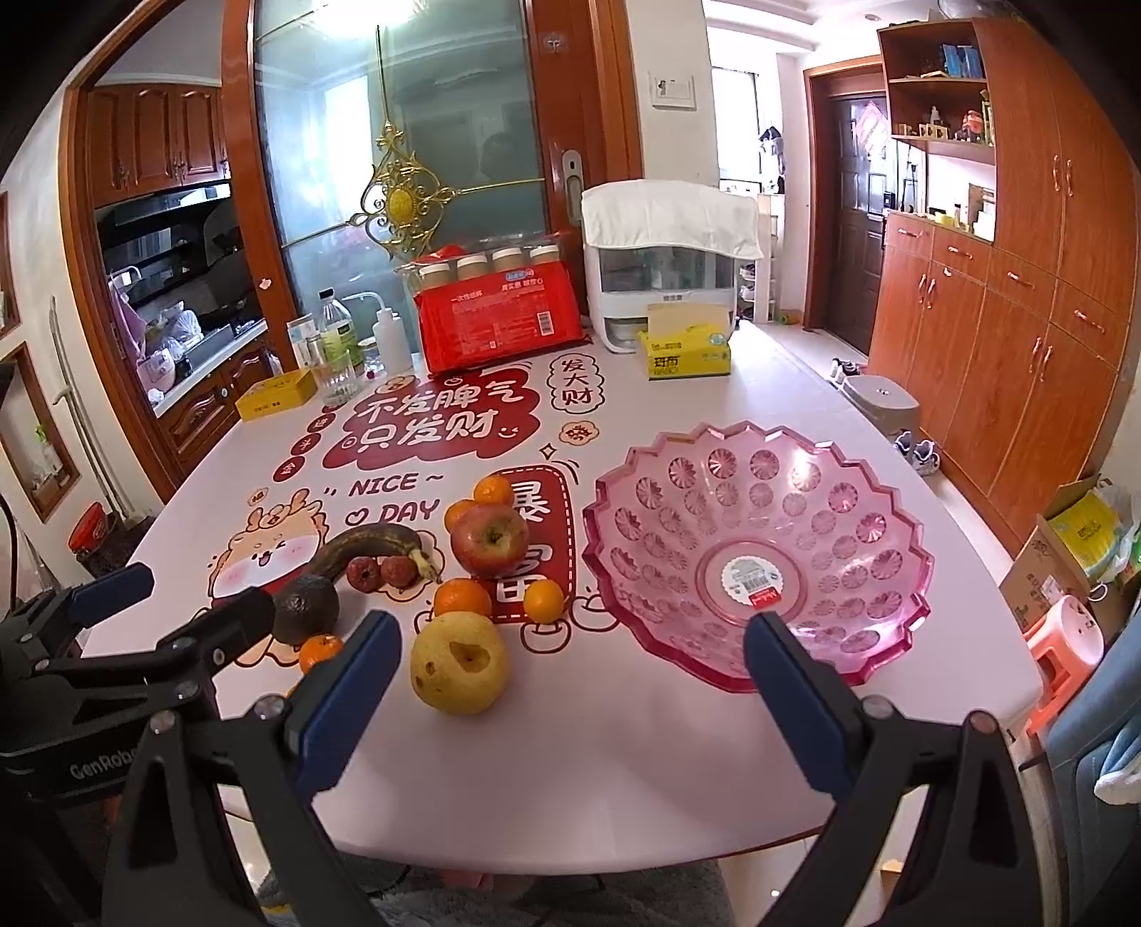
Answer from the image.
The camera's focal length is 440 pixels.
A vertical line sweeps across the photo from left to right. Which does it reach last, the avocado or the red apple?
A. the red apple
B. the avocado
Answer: A.
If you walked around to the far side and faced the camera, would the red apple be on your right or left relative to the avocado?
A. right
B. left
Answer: B.
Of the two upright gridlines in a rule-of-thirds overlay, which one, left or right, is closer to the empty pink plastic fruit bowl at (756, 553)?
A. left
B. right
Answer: B.
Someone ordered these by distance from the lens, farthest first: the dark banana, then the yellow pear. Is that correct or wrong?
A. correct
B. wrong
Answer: A.
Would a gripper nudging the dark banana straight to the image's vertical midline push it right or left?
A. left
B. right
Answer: B.
